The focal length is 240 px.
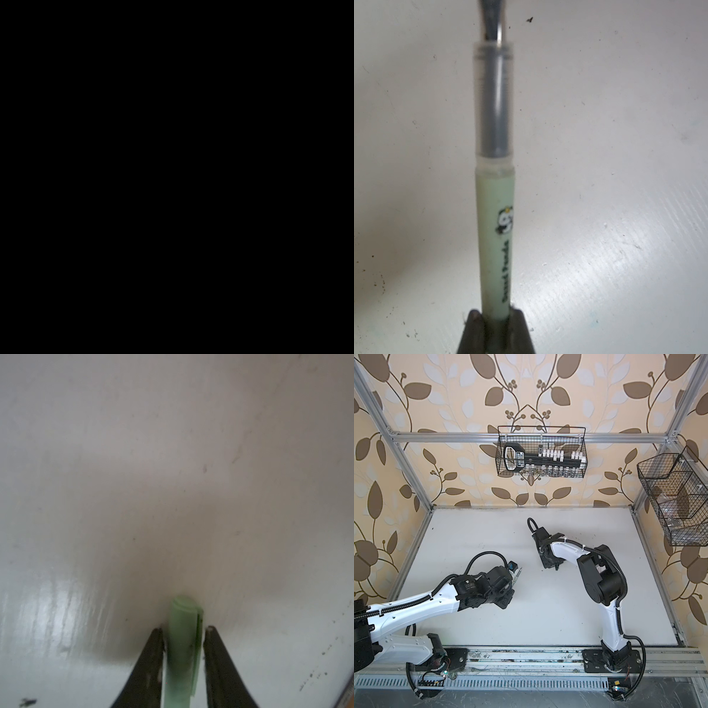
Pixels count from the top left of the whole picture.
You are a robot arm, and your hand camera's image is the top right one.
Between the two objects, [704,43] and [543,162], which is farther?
[704,43]

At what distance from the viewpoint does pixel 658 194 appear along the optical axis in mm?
211

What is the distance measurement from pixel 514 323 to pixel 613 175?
152 millimetres

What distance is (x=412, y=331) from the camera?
0.556 feet

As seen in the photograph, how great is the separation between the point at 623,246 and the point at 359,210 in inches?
8.41

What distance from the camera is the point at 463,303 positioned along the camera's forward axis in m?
0.18

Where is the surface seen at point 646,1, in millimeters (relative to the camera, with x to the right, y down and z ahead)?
(95, -138, 224)

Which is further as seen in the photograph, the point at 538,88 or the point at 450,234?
the point at 538,88

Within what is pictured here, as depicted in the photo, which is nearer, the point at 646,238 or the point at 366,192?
the point at 366,192

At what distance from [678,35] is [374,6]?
0.839 feet

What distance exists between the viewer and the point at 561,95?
20.5 cm

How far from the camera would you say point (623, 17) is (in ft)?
0.72

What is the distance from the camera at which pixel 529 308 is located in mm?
186

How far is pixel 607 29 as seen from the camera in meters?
0.22

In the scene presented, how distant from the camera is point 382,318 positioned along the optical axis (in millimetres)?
167

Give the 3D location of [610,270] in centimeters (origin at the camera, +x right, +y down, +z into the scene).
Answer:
(6.1, 7.0, 19.8)

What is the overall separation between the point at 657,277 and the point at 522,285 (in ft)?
0.35

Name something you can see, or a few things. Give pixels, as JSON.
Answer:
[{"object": "green pen", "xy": [495, 234]}]
